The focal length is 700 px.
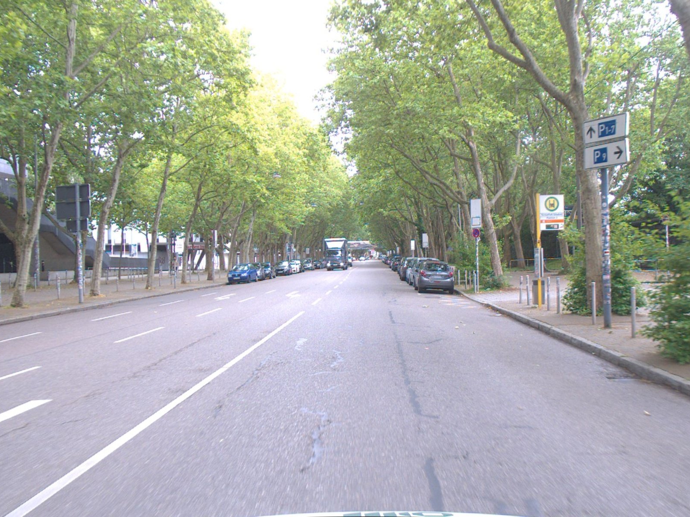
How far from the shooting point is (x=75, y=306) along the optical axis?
2776cm

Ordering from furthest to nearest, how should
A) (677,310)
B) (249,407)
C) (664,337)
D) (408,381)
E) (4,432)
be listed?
1. (664,337)
2. (677,310)
3. (408,381)
4. (249,407)
5. (4,432)

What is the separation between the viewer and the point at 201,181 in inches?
1840

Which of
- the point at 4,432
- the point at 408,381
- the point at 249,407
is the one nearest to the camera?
the point at 4,432

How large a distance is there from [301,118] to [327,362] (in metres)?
50.7

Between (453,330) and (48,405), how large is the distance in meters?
9.56

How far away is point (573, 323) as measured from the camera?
15.8 metres

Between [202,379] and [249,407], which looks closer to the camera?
[249,407]

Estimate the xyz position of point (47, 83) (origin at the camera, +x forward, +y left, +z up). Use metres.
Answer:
(22.68, 9.59, 5.38)

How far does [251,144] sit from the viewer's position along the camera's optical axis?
40.4 m

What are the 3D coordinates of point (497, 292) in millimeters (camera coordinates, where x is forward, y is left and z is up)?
(29871, -6546, -1387)

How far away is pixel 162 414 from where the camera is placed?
721 centimetres

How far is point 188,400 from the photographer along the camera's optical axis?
794cm

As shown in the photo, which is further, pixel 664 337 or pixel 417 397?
pixel 664 337

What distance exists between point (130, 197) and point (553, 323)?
1533 inches

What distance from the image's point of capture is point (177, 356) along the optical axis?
1171cm

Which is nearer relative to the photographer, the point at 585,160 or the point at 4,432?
the point at 4,432

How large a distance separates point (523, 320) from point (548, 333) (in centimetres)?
283

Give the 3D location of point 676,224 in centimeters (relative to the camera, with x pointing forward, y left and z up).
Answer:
(1025, -494, 48)

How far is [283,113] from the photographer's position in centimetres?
5957

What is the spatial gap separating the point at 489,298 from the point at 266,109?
34.4 m

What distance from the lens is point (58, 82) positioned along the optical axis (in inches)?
897

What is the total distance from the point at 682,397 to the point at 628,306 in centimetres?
807
